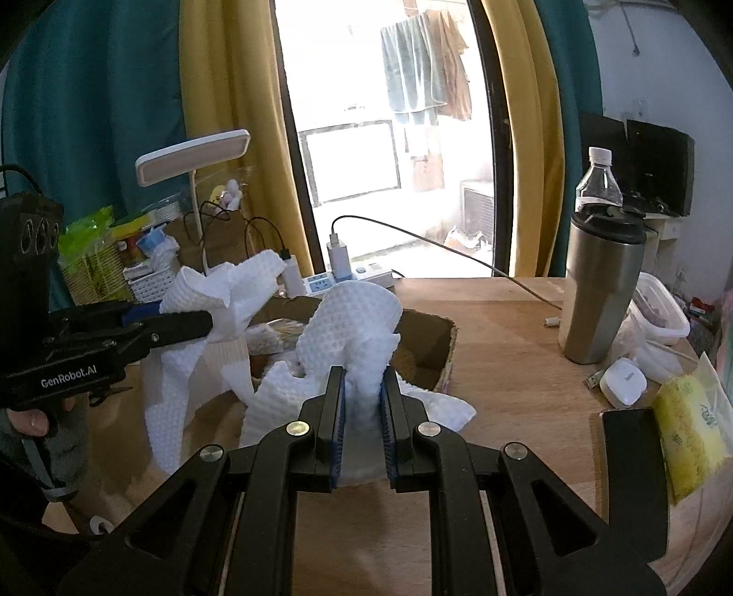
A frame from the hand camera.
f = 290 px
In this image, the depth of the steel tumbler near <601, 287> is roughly 20 centimeters.
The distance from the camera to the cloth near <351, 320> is 13 centimeters.
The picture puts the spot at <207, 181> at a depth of 45 centimeters.
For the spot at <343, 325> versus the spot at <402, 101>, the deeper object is the spot at <402, 101>.
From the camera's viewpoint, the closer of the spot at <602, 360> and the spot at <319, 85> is the spot at <602, 360>.
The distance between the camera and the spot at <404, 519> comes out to 17 centimeters.
